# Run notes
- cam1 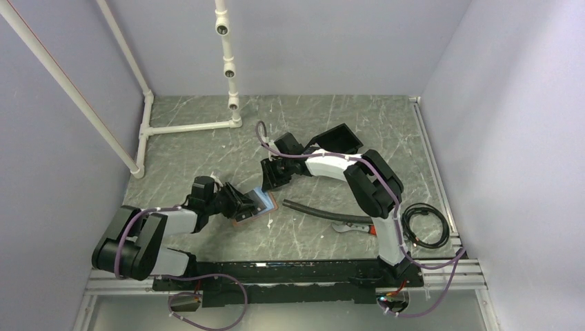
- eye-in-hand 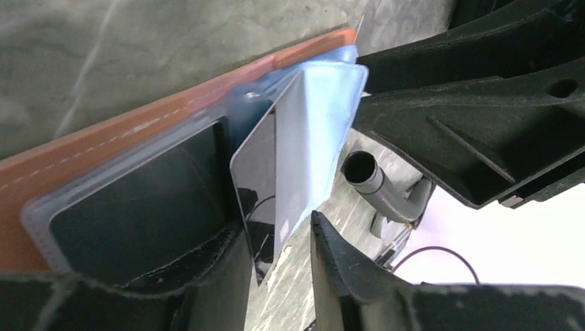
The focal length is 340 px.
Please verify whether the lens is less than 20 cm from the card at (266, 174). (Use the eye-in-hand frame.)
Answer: Yes
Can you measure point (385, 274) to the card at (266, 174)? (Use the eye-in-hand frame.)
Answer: A straight line from point (385, 274) to the card at (266, 174) would be 6.7 cm long.
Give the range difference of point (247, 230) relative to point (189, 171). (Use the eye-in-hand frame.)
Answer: Subtracting the depth of point (189, 171) from that of point (247, 230) gives 2.5 cm.
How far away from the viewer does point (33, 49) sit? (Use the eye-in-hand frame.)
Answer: The camera's distance to point (33, 49) comes out to 6.7 cm.
